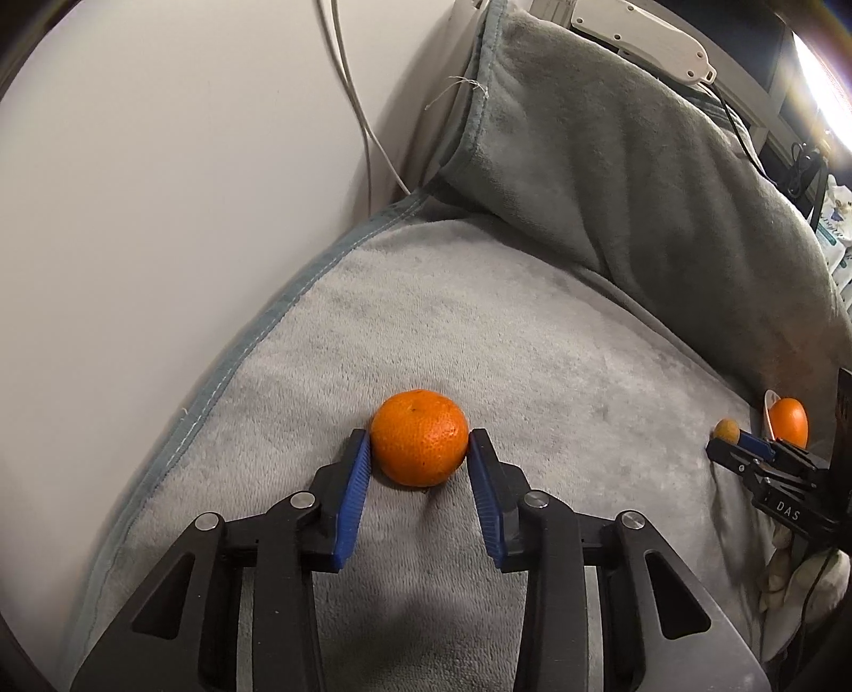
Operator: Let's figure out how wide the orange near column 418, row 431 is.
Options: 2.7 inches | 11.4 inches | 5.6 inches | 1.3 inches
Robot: 1.3 inches
